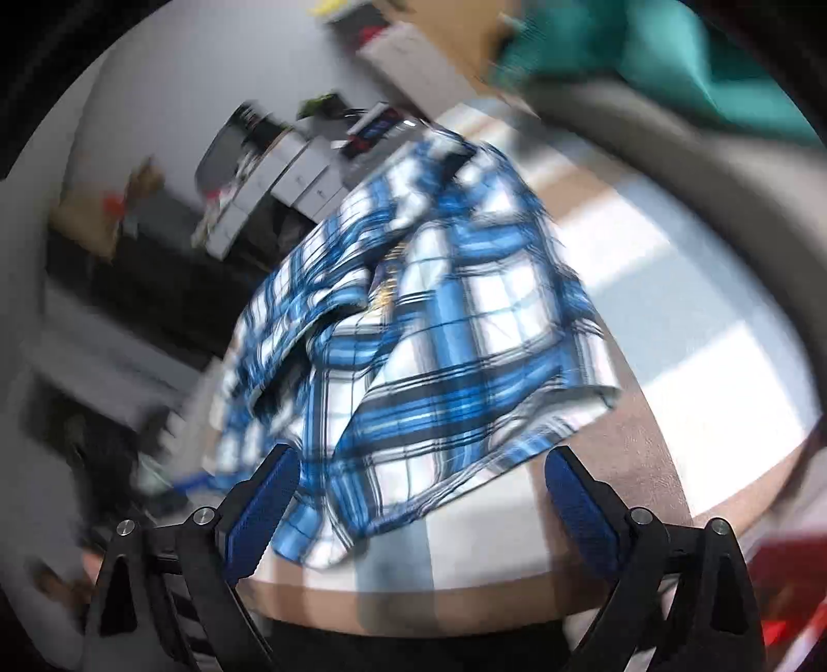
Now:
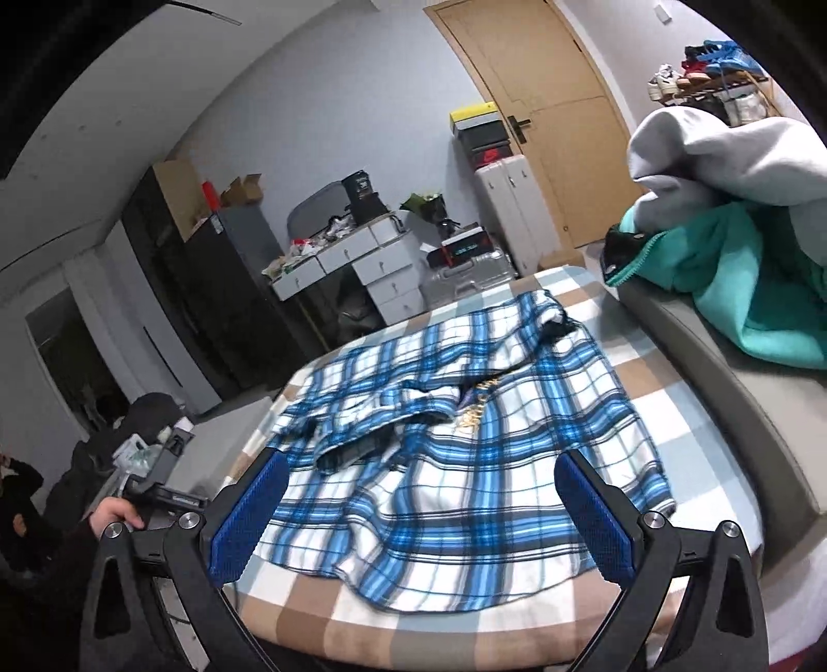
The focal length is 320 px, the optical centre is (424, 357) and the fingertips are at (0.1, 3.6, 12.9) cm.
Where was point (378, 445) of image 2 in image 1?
[303, 369]
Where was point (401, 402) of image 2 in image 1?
[307, 310]
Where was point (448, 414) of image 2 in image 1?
[356, 303]
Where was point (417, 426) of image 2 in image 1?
[326, 331]
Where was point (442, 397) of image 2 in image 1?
[344, 286]
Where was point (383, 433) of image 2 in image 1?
[303, 354]
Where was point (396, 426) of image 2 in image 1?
[306, 341]
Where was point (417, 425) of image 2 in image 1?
[326, 330]
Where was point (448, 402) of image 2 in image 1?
[353, 289]
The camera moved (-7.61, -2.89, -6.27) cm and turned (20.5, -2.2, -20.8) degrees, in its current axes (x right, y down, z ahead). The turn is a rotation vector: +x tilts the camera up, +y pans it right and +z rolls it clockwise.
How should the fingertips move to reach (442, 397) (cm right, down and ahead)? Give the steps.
Same point in image 1: (344, 286)
Lens distortion: small
With the camera's turn undone = (344, 286) rotated by (-20.5, 2.2, 20.8) degrees = (368, 379)
Disparity in x = 368 − 442 = -74 px
Pixels from centre = 368 − 424 = -56 px
Depth = (focal length × move right − pixels from centre × move ahead) ÷ disparity = (320 × (-7.61) − (-56) × (-6.27)) ÷ (-74) = (-2435.2 − 351.12) ÷ (-74) = -2786.32 ÷ (-74) = 37.7 cm
Right of the camera = (x − centre x) × depth ÷ focal length = (442 − 424) × 37.7 ÷ 320 = 2.1 cm
Down from the camera = (y − centre y) × depth ÷ focal length = (397 − 357) × 37.7 ÷ 320 = 4.7 cm
From the fingertips = (right, down, depth) − fingertips = (2.1, 4.7, 37.7) − (0.1, 3.6, 12.9) = (2.0, 1.1, 24.8) cm
Between the fingers? no
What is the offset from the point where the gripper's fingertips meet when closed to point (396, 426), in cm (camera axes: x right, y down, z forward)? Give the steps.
Same point in image 1: (306, 341)
Lens distortion: small
With the camera's turn undone = (306, 341) rotated by (-20.5, 2.2, 20.8) degrees = (310, 415)
Disparity in x = 310 − 396 = -86 px
Pixels from centre = 310 − 424 = -114 px
Depth = (focal length × move right − pixels from centre × move ahead) ÷ disparity = (320 × (-7.61) − (-114) × (-6.27)) ÷ (-86) = (-2435.2 − 714.78) ÷ (-86) = -3149.98 ÷ (-86) = 36.6 cm
Right of the camera ≈ -3.2 cm
Down from the camera ≈ 8.1 cm
From the fingertips = (right, down, depth) − fingertips = (-3.2, 8.1, 36.6) − (0.1, 3.6, 12.9) = (-3.3, 4.5, 23.7) cm
Between the fingers? no
